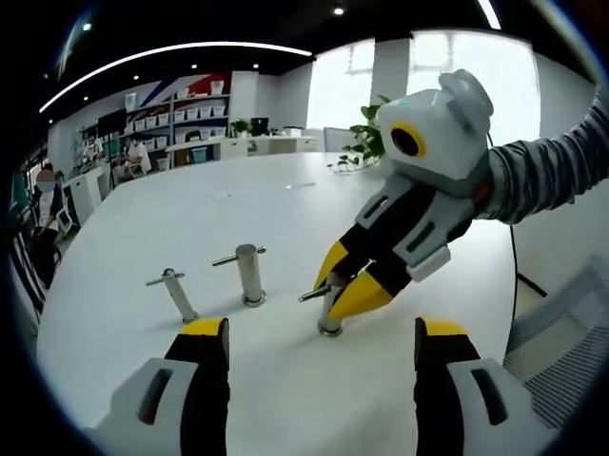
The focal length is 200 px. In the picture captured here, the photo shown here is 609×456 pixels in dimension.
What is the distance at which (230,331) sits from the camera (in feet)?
0.53

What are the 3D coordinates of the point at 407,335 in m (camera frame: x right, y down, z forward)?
(0.091, 0.104, 0.170)

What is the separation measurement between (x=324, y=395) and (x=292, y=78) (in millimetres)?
5519

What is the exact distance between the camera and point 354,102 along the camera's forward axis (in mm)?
2833

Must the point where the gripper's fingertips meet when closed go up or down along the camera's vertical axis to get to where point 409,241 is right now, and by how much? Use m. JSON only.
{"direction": "up", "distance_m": 0.052}

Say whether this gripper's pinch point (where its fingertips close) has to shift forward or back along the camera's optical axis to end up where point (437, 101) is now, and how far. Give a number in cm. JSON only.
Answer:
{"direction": "back", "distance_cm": 3.1}

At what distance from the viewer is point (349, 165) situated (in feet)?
2.96

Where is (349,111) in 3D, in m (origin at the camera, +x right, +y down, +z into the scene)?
(0.547, -2.072, 2.973)

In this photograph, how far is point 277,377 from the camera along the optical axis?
12.9 cm

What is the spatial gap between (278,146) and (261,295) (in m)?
3.64

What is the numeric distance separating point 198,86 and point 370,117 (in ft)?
16.59

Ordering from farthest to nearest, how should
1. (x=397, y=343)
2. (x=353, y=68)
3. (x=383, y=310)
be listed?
1. (x=353, y=68)
2. (x=383, y=310)
3. (x=397, y=343)

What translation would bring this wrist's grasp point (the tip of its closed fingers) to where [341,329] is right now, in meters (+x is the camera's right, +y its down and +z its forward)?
(0.019, 0.033, 0.060)

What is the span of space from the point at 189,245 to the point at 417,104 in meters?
0.33

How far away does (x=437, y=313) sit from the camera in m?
0.19

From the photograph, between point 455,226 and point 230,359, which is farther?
point 230,359

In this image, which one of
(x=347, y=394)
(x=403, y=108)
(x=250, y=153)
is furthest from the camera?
(x=250, y=153)

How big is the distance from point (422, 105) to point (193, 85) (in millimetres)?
5625

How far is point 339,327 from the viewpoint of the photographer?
0.17 metres

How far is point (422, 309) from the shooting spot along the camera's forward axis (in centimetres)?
20.0

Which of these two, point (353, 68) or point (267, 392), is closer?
point (267, 392)

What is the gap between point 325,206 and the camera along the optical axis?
0.44 metres

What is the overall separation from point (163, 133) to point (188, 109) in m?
0.80

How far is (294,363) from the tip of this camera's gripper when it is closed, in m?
0.06

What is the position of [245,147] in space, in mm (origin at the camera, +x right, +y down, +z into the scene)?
(-992, -1181, 2497)

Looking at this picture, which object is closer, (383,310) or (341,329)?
(341,329)

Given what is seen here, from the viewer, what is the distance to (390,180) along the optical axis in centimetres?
16.8
